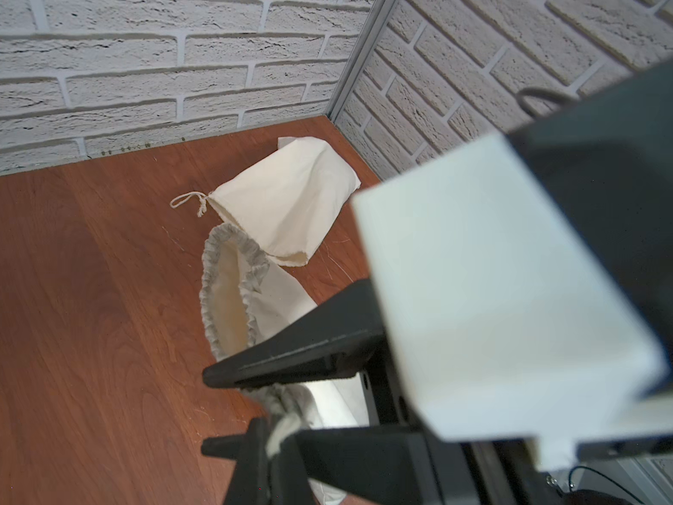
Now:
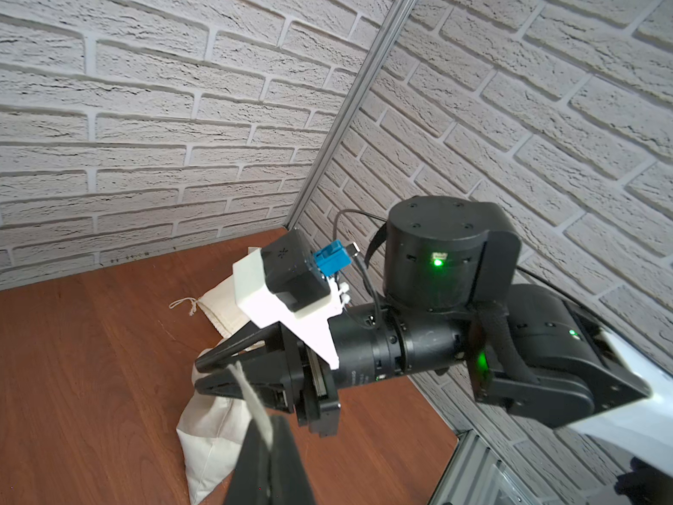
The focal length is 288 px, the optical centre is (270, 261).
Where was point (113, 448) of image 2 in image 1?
[106, 379]
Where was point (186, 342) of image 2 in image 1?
[197, 253]
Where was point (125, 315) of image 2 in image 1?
[119, 219]
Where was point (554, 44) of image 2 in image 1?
out of view
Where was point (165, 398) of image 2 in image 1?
[172, 321]
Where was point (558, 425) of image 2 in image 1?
moved
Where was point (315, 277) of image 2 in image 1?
moved
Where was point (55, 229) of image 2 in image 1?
[6, 94]
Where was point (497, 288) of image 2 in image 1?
moved
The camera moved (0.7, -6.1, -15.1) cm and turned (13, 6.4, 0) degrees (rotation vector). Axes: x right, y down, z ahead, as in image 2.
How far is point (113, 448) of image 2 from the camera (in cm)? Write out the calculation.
In image 1: (106, 379)
Lens distortion: small, but non-square pixels can throw off triangulation
Depth: about 42.7 cm
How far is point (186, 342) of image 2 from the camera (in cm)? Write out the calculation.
In image 1: (197, 253)
Lens distortion: small
Corrected for the turn = (197, 253) rotated by (-13, -6.4, 0) degrees = (160, 320)
Shift in x = 160 - 186 = -26 px
Pixels from centre = 160 - 270 = -110 px
Depth = (focal length * move right - pixels from centre * move ahead) / shift = (288 * 0.7 - (-110) * (-15.1)) / (-26) = (201.6 - 1661) / (-26) = -1459.4 / (-26) = 56.1 cm
